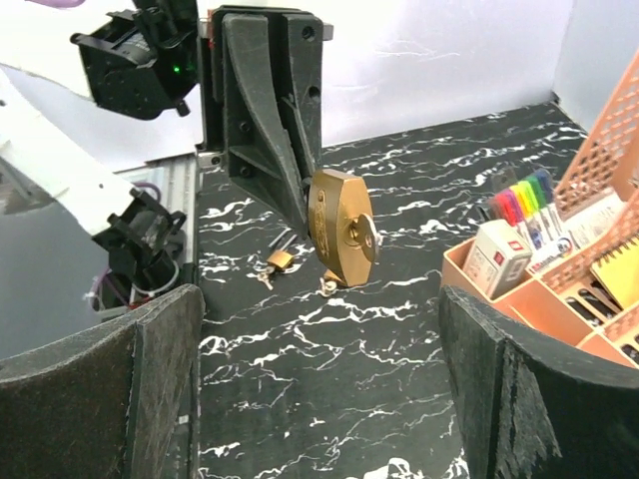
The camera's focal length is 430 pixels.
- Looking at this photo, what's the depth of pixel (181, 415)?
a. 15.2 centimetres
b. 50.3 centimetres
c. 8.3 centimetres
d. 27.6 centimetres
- b.
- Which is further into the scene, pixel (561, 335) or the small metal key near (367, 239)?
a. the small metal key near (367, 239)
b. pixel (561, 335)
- b.
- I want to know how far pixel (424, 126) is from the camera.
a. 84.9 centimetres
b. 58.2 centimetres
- a.
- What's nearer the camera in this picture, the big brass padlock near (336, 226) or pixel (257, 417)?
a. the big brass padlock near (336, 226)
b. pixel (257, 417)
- a.
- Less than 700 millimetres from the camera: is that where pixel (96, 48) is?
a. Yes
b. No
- a.
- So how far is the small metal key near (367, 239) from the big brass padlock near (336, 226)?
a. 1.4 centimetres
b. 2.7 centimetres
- a.
